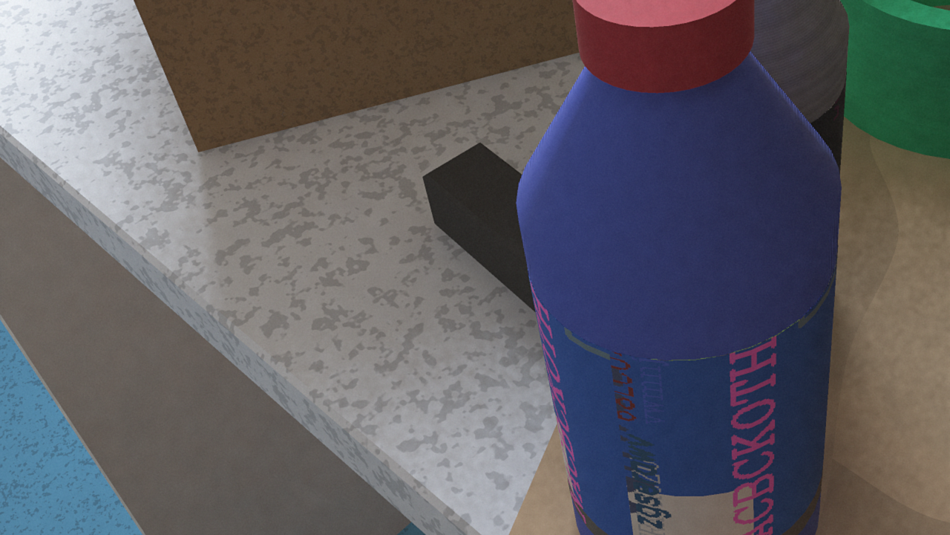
Can you tell how far pixel (589,441) is from the camera in millimetres?
Answer: 255 millimetres.
How far into the scene is the bottle near (683,277), counting from the camera in millimetres?
Answer: 208 millimetres.
Pixel (125,21) and pixel (452,497): which one is nearer to the camera?
Answer: Pixel (452,497).
Tell me the distance from the viewpoint to pixel (151,75). In millimetres, please.
Answer: 487 millimetres.
Give me the direct distance from the bottle near (683,277) to pixel (125,21). In millimetres, please.
Answer: 380 millimetres.
By what amount is pixel (105,140) deeper than pixel (571,232) in millimetres?
Answer: 245 millimetres.
Estimate the camera's range to pixel (330,270). In millimetres, please.
Answer: 389 millimetres.
